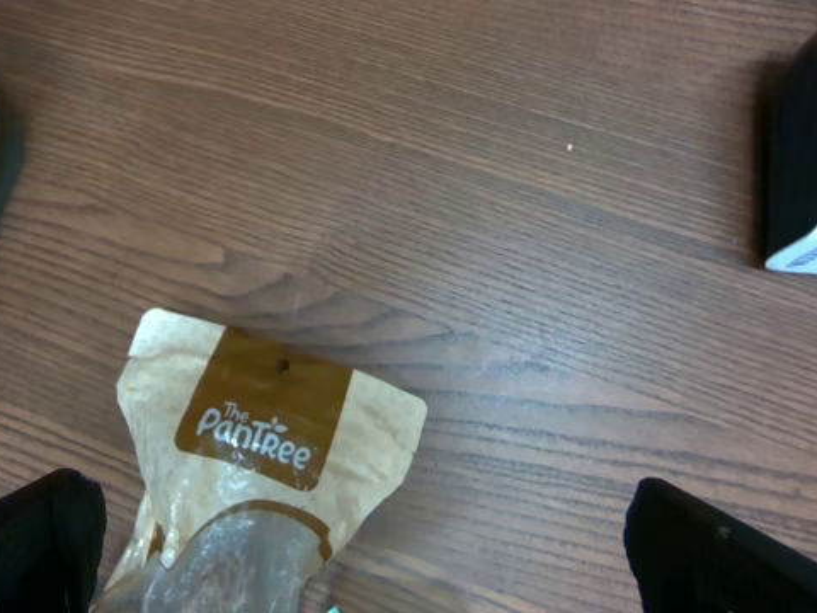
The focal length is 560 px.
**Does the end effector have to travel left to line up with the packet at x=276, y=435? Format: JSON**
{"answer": true}

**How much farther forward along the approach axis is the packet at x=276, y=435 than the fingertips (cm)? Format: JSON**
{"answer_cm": 13.0}

